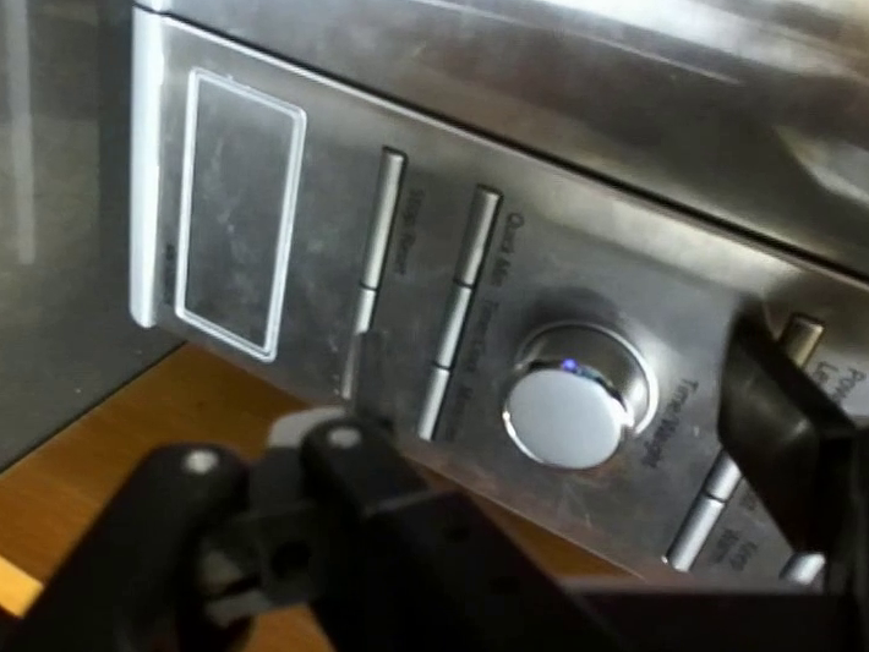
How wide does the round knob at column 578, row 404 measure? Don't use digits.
twenty-seven millimetres
